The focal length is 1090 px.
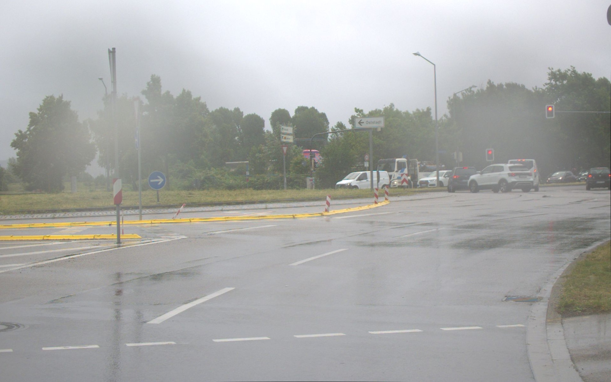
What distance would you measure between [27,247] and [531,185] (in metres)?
41.9

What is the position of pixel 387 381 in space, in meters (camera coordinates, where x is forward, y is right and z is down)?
(7.65, 0.59, 1.35)

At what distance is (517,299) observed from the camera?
12.7m

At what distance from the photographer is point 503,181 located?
59.4m

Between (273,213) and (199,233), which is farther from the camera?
(273,213)

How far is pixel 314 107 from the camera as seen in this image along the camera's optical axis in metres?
46.0

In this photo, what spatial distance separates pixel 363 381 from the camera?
7783 millimetres

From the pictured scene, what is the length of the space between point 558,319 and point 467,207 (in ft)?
75.0

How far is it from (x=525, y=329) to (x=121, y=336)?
38.9 ft

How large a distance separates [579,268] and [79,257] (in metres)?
8.06

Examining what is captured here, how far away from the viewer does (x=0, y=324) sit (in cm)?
1035

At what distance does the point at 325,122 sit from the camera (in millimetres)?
45684

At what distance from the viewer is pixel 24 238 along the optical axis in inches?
858

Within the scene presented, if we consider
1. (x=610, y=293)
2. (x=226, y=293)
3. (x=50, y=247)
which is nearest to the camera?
(x=610, y=293)

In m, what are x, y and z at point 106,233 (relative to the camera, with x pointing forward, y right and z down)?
(21.91, -3.96, 0.93)

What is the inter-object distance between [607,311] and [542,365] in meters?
2.65

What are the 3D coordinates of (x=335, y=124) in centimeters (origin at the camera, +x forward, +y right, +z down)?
(4564, 133, -260)

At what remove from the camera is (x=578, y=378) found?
798cm

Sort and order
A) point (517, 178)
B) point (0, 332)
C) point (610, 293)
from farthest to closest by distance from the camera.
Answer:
point (517, 178) → point (610, 293) → point (0, 332)

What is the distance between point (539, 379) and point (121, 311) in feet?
46.2

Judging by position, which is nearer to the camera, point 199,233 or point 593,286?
point 593,286

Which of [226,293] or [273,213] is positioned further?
[273,213]

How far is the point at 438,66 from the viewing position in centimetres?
4515
